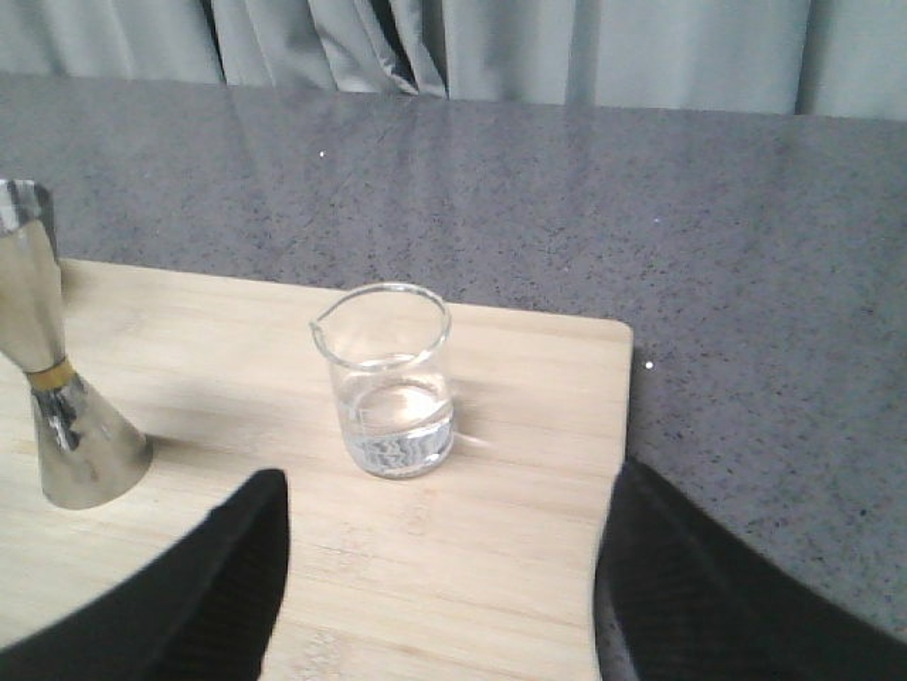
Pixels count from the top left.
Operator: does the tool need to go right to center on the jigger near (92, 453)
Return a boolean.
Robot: false
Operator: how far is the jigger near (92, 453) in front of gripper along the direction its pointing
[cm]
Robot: 12.8 centimetres
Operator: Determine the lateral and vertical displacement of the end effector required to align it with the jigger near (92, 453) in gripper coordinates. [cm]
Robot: 13.3 centimetres to the left, 6.4 centimetres down
